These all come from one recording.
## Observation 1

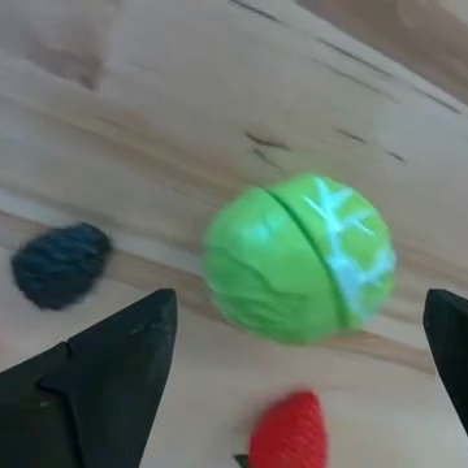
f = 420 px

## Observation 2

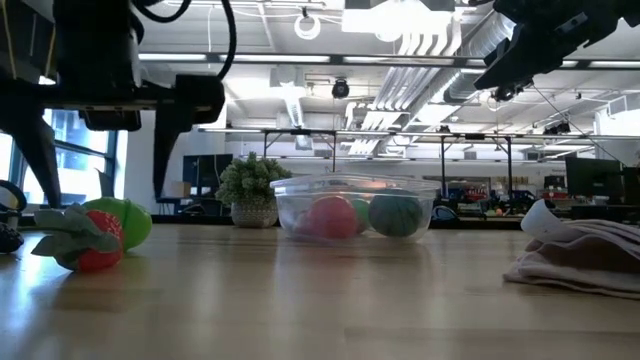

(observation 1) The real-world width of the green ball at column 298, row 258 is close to five centimetres.
